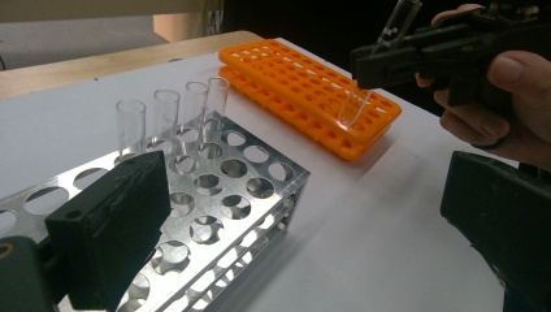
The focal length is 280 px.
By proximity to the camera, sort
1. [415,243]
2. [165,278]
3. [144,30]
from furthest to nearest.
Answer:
[144,30] > [415,243] > [165,278]

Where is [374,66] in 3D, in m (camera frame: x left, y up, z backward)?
(-0.069, 0.062, -0.195)

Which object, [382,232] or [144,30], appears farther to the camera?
[144,30]

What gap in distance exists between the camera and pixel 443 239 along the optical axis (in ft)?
0.932

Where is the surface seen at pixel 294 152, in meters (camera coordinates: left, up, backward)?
(-0.023, 0.004, -0.340)

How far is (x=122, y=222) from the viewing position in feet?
0.216

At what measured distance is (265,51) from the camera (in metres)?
0.431

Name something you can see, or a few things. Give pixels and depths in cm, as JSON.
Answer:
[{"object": "metal rack", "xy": [215, 195], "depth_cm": 17.4}]

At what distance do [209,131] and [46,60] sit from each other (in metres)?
1.904

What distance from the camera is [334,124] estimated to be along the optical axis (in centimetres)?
32.2

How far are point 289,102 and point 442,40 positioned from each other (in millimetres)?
178

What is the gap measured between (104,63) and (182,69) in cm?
12.5

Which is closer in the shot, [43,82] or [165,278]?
[165,278]

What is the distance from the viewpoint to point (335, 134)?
0.346 meters

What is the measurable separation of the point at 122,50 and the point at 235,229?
6.777 feet

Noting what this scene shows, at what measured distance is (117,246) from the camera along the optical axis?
0.064 m

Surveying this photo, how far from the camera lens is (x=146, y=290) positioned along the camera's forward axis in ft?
0.419

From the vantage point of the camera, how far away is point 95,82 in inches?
14.18
